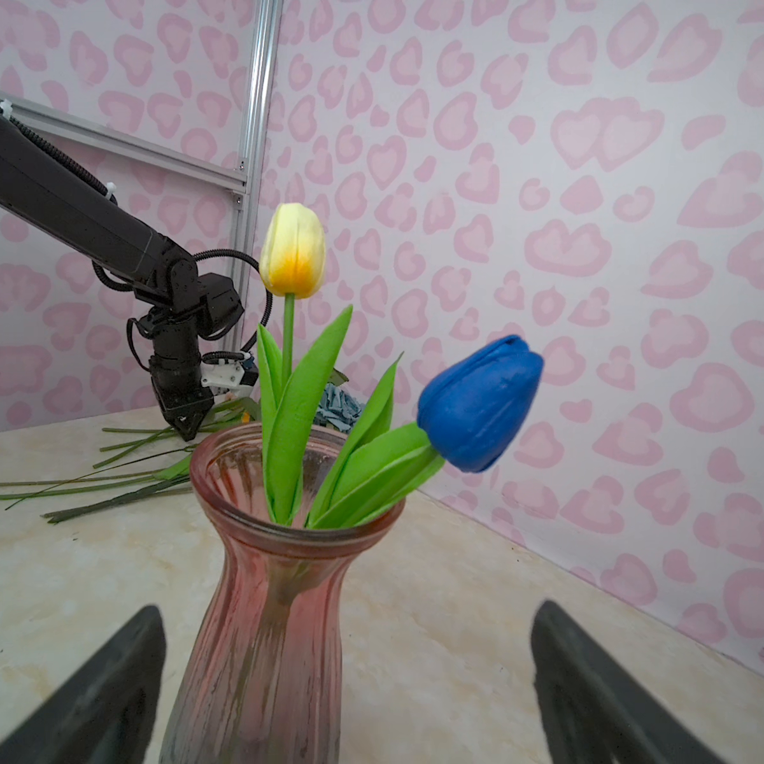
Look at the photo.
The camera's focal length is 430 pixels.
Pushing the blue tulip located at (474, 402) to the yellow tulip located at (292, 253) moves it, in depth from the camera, farther
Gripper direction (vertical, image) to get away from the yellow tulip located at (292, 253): down.
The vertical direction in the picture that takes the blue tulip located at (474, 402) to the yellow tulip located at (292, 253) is up.
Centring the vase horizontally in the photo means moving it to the right.
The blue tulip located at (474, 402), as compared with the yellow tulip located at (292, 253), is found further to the right in the image.
